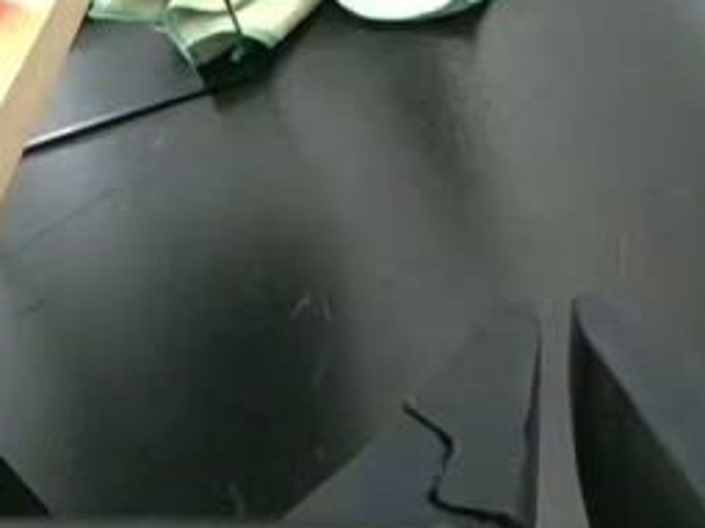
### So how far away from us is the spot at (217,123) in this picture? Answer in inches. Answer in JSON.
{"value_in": 19.9}

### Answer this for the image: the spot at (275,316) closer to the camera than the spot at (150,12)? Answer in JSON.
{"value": true}

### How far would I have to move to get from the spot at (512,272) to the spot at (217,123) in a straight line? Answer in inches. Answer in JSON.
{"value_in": 9.2}

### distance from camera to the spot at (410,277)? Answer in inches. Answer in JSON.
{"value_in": 13.8}

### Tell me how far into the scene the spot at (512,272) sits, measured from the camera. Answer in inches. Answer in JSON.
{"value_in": 13.1}

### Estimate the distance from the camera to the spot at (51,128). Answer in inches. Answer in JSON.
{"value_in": 22.3}

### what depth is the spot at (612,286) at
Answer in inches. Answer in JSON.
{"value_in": 12.2}

